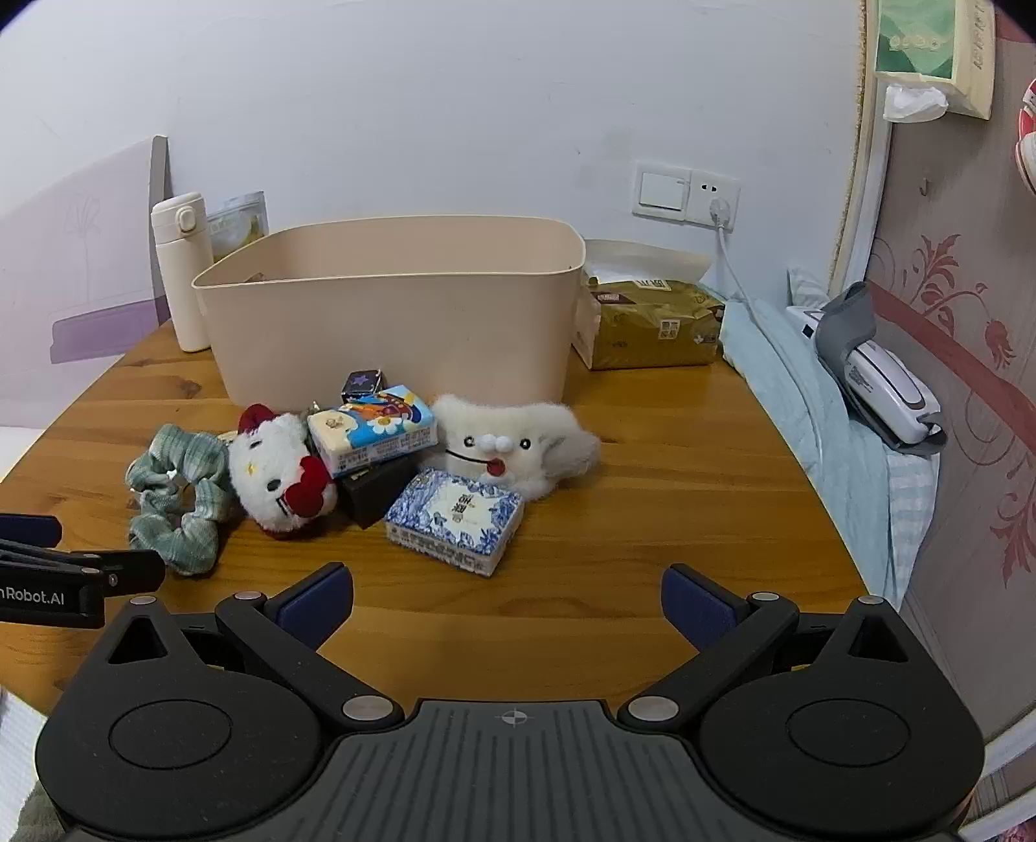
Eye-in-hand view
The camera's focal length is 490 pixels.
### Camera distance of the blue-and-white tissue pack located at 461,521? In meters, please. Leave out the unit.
0.247

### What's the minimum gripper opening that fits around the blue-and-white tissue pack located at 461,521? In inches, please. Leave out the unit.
2.5

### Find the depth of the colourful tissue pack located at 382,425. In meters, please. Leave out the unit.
0.256

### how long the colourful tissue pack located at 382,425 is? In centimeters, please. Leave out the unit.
6.7

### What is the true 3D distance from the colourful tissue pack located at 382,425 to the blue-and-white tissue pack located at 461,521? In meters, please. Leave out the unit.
0.068

